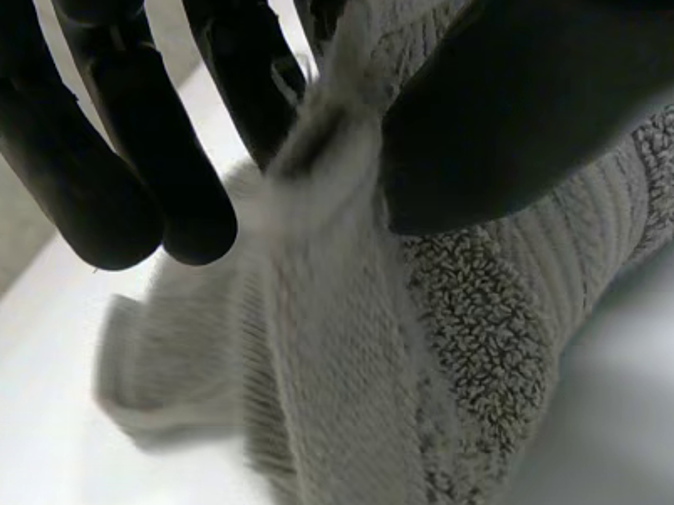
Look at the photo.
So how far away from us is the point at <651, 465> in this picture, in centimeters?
Maybe 15.2 cm.

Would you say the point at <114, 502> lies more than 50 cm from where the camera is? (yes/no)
No

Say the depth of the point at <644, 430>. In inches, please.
6.2 in, roughly.

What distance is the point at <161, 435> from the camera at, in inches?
Approximately 11.3 in.

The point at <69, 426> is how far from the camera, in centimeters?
35.3 cm from the camera.

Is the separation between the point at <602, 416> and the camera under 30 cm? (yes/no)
Yes

